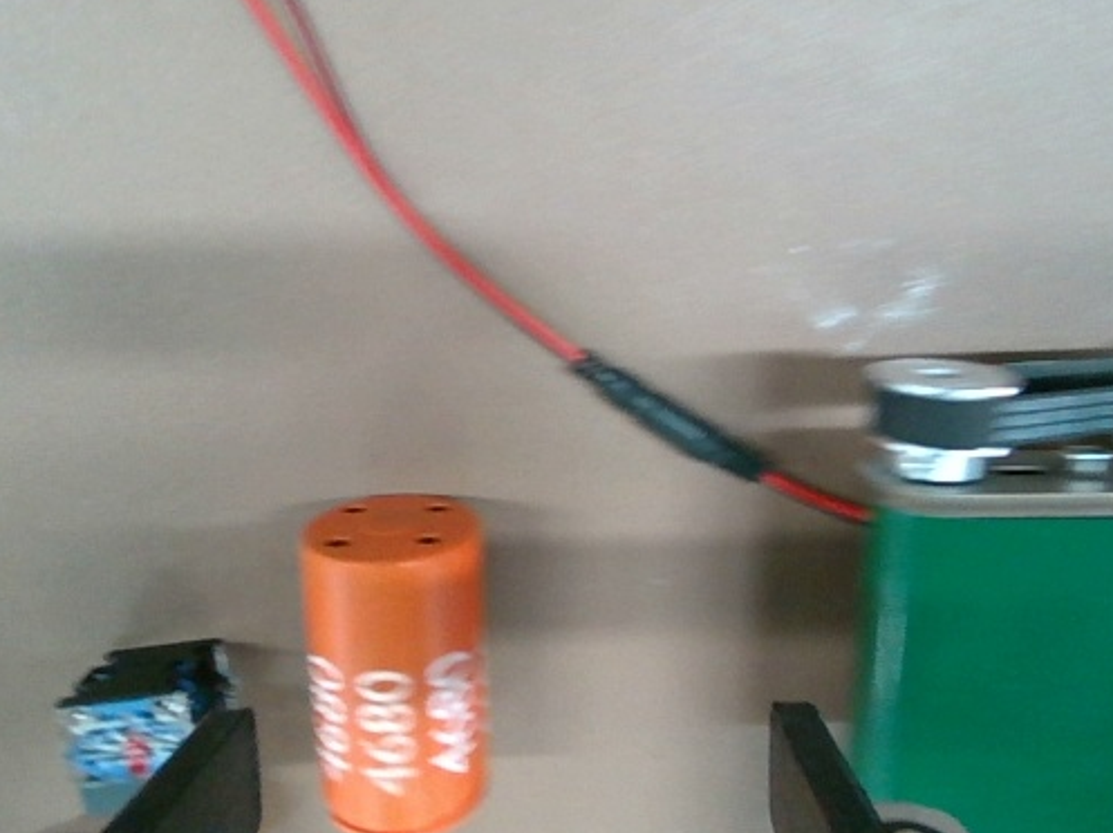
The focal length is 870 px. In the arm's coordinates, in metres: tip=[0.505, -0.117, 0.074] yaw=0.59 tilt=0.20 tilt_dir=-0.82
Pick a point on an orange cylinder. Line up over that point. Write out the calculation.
Orange cylinder: at (393, 668)
Going straight down, the gripper lands at: (526, 528)
Error right in the picture ≈ -0.032 m
Error up in the picture ≈ -0.016 m
Picture right, in the arm's axes = (cos(yaw), sin(yaw)) = (cos(0.59), sin(0.59)) = (0.831, 0.556)
Picture up, in the arm's axes = (-sin(yaw), cos(yaw)) = (-0.556, 0.831)
Move = error right × picture right + error up × picture up = -0.032 × (0.831, 0.556) + (-0.016) × (-0.556, 0.831) = (-0.018, -0.031) m
Target = tip + move = (0.505, -0.117) + (-0.018, -0.031) = (0.487, -0.148) m
Distance to move = √((-0.018)² + (-0.031)²) = 0.036 m
Lined up to begin with (within 0.02 m)? 0.036 ≥ 0.02, so no
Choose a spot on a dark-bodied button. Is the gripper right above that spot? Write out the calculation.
Dark-bodied button: at (1089, 460)
Going straight down, the gripper lands at: (526, 528)
Error right in the picture ≈ 0.123 m
Error up in the picture ≈ 0.038 m
Picture right, in the arm's axes = (cos(yaw), sin(yaw)) = (cos(0.59), sin(0.59)) = (0.831, 0.556)
Picture up, in the arm's axes = (-sin(yaw), cos(yaw)) = (-0.556, 0.831)
Move = error right × picture right + error up × picture up = 0.123 × (0.831, 0.556) + 0.038 × (-0.556, 0.831) = (0.081, 0.100) m
Target = tip + move = (0.505, -0.117) + (0.081, 0.100) = (0.586, -0.017) m
Distance to move = √(0.081² + 0.100²) = 0.129 m
Lined up (within 0.02 m)? 0.129 ≥ 0.02, so no
